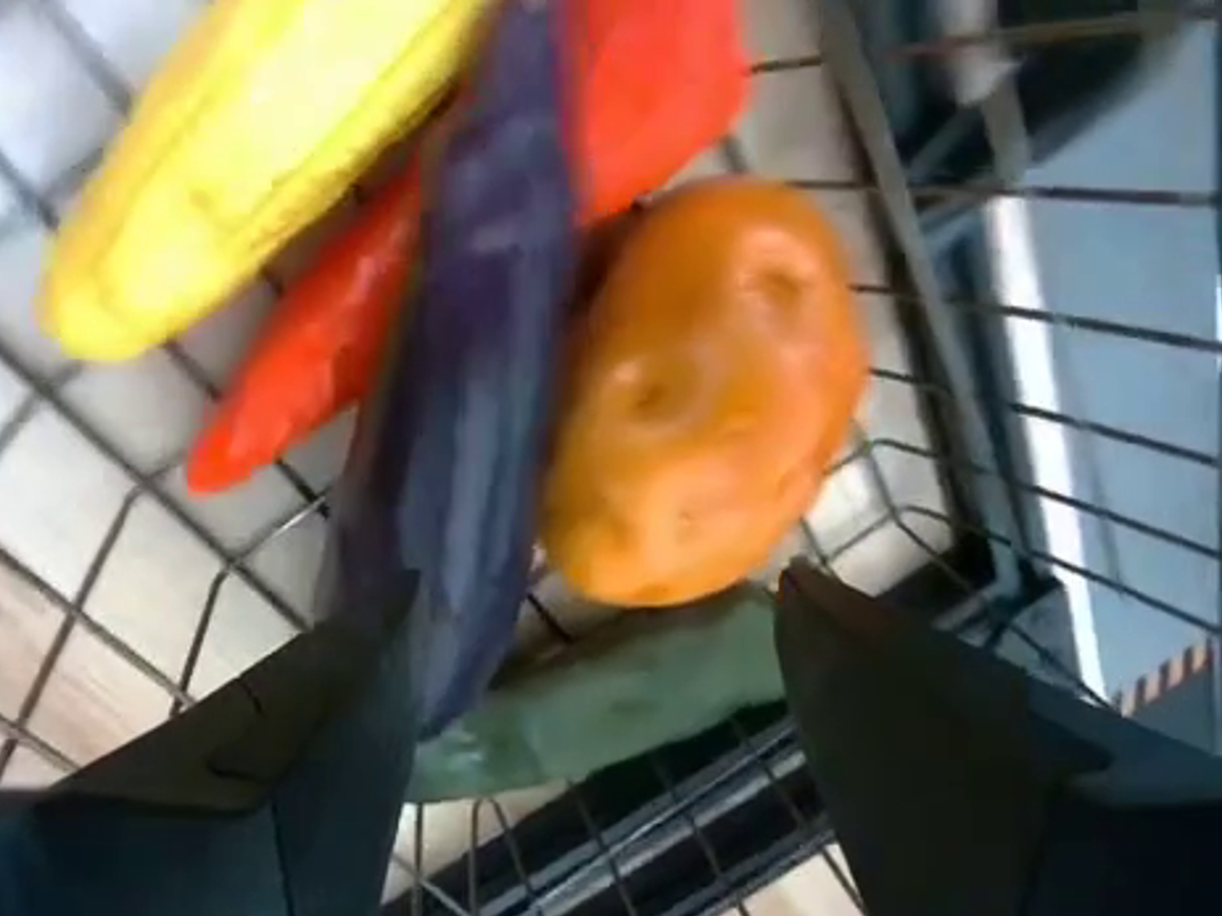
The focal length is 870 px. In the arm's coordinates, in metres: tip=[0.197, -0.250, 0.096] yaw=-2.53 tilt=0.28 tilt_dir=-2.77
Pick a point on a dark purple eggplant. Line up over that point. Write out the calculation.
Dark purple eggplant: pixel (436, 489)
Where the gripper would land: (522, 456)
Gap right in the image ≈ -0.016 m
Gap up in the image ≈ -0.005 m
Image right, in the arm's axes = (cos(yaw), sin(yaw)) = (cos(-2.53), sin(-2.53)) = (-0.819, -0.574)
Image up, in the arm's axes = (-sin(yaw), cos(yaw)) = (0.574, -0.819)
Move = gap right × image right + gap up × image up = -0.016 × (-0.819, -0.574) + (-0.005) × (0.574, -0.819) = (0.010, 0.013) m
Goal = tip + move = (0.197, -0.250) + (0.010, 0.013) = (0.207, -0.237) m
Length of the move = √(0.010² + 0.013²) = 0.016 m
Lined up before moving (within 0.02 m)? 0.016 < 0.02, so yes
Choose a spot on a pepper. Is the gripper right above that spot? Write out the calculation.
Pepper: pixel (655, 51)
Where the gripper would land: (522, 456)
Gap right in the image ≈ 0.030 m
Gap up in the image ≈ 0.067 m
Image right, in the arm's axes = (cos(yaw), sin(yaw)) = (cos(-2.53), sin(-2.53)) = (-0.819, -0.574)
Image up, in the arm's axes = (-sin(yaw), cos(yaw)) = (0.574, -0.819)
Move = gap right × image right + gap up × image up = 0.030 × (-0.819, -0.574) + 0.067 × (0.574, -0.819) = (0.014, -0.072) m
Goal = tip + move = (0.197, -0.250) + (0.014, -0.072) = (0.211, -0.322) m
Length of the move = √(0.014² + (-0.072)²) = 0.073 m
Lined up (within 0.02 m)? 0.073 ≥ 0.02, so no
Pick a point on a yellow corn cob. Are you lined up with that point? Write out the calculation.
Yellow corn cob: pixel (296, 80)
Where the gripper would land: (522, 456)
Gap right in the image ≈ -0.032 m
Gap up in the image ≈ 0.062 m
Image right, in the arm's axes = (cos(yaw), sin(yaw)) = (cos(-2.53), sin(-2.53)) = (-0.819, -0.574)
Image up, in the arm's axes = (-sin(yaw), cos(yaw)) = (0.574, -0.819)
Move = gap right × image right + gap up × image up = -0.032 × (-0.819, -0.574) + 0.062 × (0.574, -0.819) = (0.062, -0.032) m
Goal = tip + move = (0.197, -0.250) + (0.062, -0.032) = (0.259, -0.282) m
Length of the move = √(0.062² + (-0.032)²) = 0.070 m
Lined up (within 0.02 m)? 0.070 ≥ 0.02, so no
